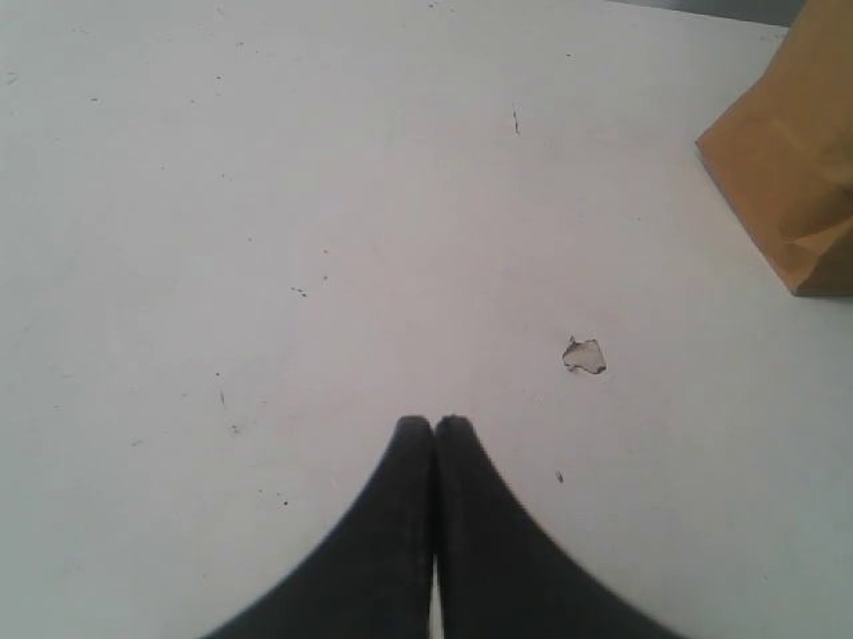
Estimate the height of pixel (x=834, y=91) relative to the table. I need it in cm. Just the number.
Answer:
10.0
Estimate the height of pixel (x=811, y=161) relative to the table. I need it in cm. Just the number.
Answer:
6.8
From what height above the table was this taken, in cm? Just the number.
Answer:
23.2
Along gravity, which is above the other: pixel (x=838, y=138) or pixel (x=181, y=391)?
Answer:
pixel (x=838, y=138)
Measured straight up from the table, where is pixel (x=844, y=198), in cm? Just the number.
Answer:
6.2
